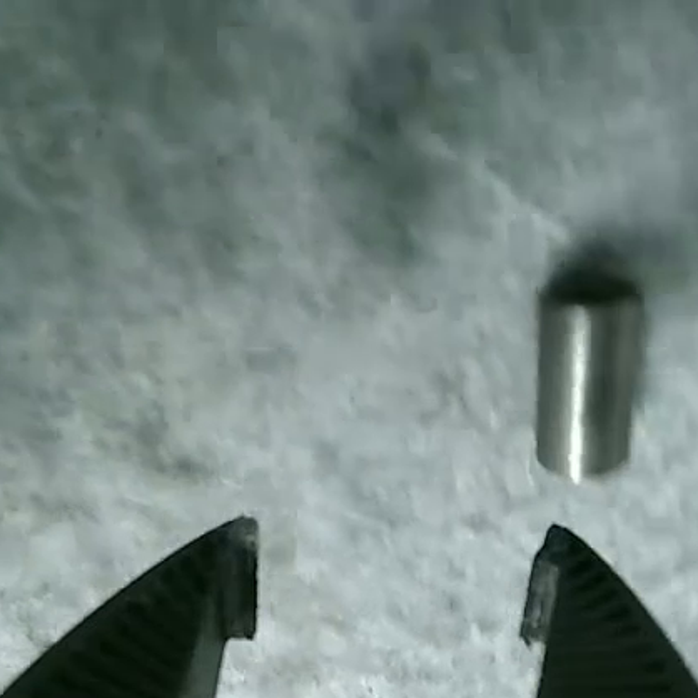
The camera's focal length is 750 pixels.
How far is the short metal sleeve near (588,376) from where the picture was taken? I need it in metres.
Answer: Roughly 0.134 m
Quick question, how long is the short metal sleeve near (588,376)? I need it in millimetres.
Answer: Roughly 38 mm
